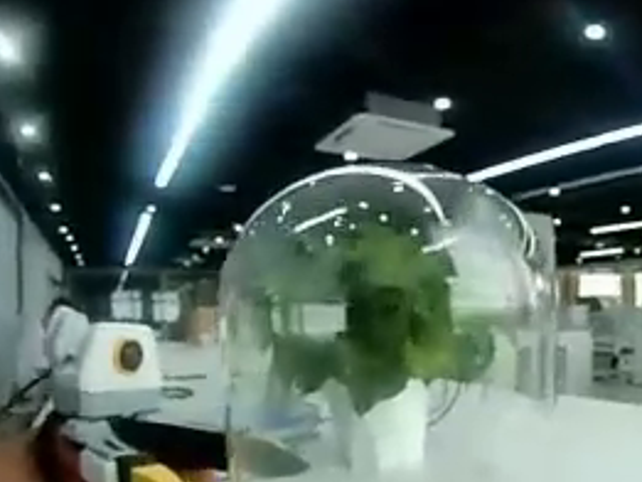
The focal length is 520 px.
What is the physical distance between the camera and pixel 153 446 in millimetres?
328

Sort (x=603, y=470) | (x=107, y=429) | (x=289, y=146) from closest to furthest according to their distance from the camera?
(x=107, y=429)
(x=603, y=470)
(x=289, y=146)

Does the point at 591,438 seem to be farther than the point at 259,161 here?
No

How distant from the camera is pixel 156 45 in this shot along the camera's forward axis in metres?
3.131

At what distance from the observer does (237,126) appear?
14.076ft

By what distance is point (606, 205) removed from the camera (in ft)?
15.890

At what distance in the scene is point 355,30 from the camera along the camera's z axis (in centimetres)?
309.1

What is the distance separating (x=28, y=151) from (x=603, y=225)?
571.5 centimetres

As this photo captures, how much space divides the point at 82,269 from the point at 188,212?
156.3cm

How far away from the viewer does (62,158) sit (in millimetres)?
4481

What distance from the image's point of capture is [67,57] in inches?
124.15

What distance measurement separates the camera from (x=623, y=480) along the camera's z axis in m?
0.501

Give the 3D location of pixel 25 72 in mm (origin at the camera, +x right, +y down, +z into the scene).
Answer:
(-2213, -1283, 3243)

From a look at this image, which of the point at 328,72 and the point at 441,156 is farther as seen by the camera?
the point at 441,156

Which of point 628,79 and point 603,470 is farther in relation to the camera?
point 628,79

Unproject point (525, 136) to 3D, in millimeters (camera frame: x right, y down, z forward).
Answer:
(1681, -925, 4092)

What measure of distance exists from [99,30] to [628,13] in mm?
3213

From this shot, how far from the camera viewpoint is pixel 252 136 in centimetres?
444.7

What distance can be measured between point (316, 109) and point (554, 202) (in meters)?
2.828

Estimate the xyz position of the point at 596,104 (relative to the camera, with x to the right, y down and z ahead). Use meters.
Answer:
(2.020, -1.107, 3.451)

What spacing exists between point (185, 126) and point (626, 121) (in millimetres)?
3538

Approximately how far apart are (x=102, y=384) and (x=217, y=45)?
10.422 ft

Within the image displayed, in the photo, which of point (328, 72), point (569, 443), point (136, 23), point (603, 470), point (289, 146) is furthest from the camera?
point (289, 146)
